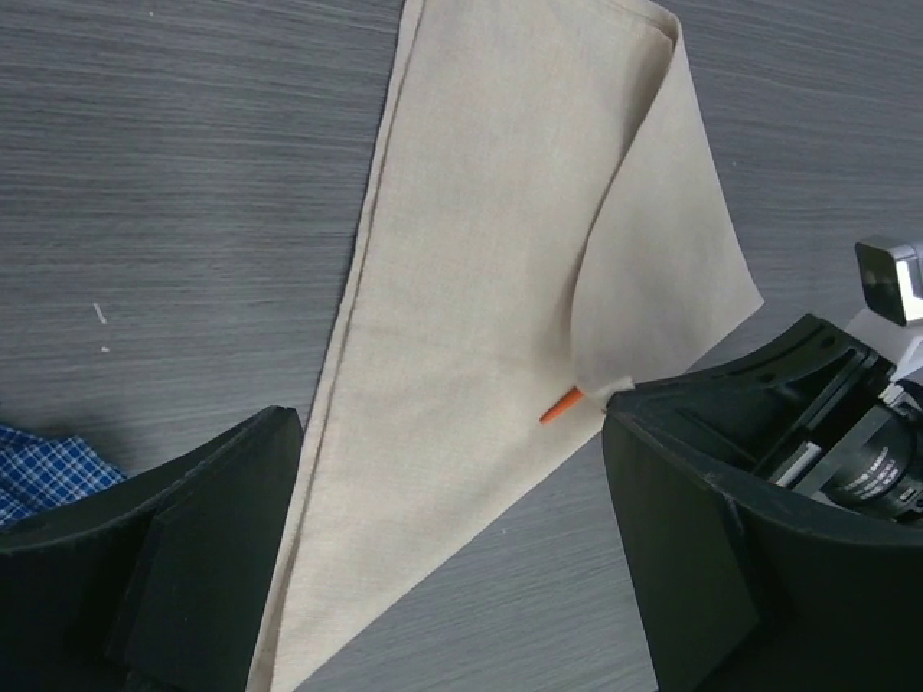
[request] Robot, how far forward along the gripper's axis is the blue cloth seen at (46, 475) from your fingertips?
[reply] roughly 4 centimetres
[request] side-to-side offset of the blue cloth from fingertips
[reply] left by 18 centimetres
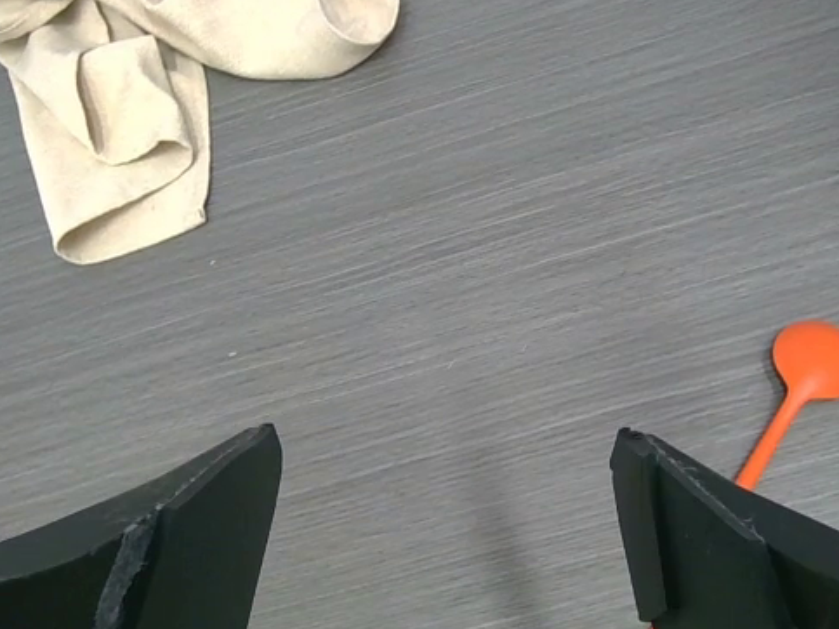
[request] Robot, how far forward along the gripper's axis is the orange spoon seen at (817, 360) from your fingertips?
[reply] roughly 12 centimetres
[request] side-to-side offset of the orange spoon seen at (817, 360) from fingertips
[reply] right by 17 centimetres
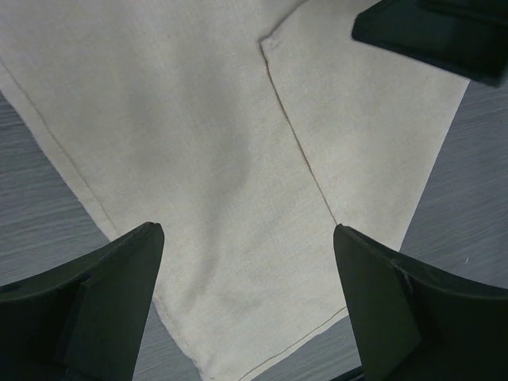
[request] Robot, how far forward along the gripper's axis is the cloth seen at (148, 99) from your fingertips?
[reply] roughly 10 centimetres
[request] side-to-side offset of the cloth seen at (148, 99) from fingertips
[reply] left by 7 centimetres
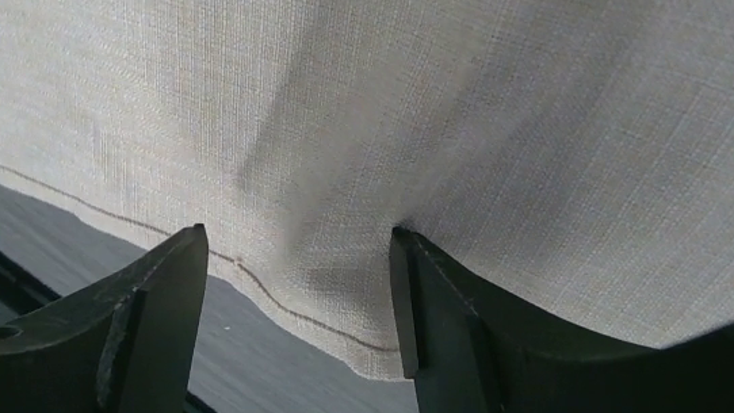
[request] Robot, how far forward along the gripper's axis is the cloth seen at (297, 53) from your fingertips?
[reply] roughly 3 centimetres
